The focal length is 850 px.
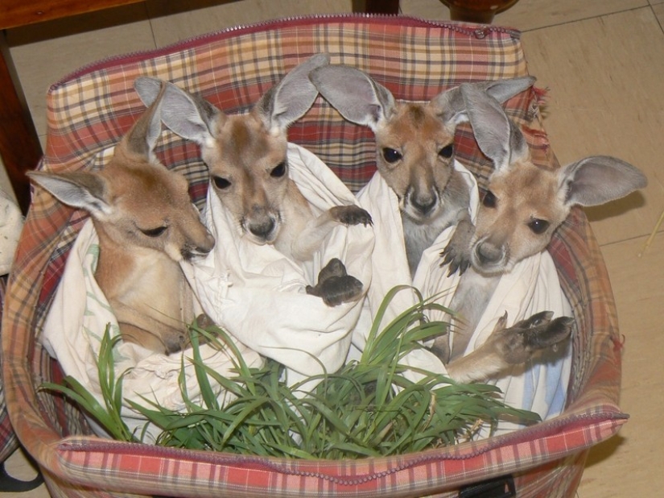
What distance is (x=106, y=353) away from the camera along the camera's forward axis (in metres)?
2.20

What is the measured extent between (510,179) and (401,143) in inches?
12.4

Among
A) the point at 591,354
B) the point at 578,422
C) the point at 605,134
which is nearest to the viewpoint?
the point at 578,422

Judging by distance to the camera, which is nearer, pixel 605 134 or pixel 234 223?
pixel 234 223

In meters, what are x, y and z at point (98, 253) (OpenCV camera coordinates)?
(-0.66, 0.01, 2.41)

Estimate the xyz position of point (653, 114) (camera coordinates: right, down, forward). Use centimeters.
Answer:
(124, -51, 328)

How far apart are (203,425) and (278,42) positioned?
1065mm

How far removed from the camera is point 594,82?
335cm

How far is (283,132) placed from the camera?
247 centimetres

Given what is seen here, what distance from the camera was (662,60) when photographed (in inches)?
134

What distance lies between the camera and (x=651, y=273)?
3004 mm

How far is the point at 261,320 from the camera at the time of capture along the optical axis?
2.24 metres

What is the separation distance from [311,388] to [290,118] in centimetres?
78

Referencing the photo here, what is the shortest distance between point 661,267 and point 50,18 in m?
2.18

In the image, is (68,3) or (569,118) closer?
(68,3)

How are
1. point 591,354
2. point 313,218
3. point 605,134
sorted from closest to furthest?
point 591,354
point 313,218
point 605,134

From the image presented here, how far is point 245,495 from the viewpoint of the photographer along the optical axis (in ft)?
5.63

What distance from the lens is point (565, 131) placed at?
3.24 m

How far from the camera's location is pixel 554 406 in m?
2.38

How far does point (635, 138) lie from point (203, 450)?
2.08 m

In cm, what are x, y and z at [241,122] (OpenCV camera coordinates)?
(-25, -35, 240)

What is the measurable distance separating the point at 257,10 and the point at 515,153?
1553 millimetres

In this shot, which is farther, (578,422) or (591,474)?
(591,474)
